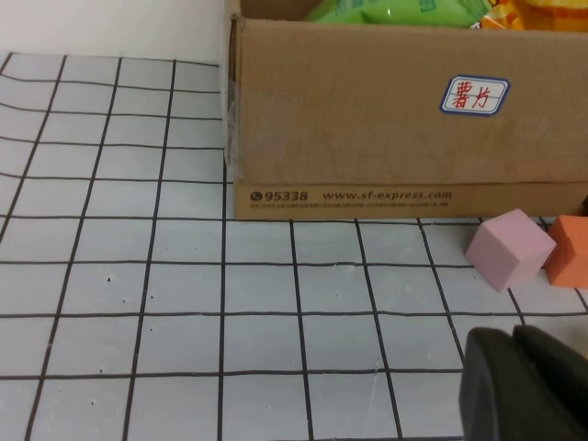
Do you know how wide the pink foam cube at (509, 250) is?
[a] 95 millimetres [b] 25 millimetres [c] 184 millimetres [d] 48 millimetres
d
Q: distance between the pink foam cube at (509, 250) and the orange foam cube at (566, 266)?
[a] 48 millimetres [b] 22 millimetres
a
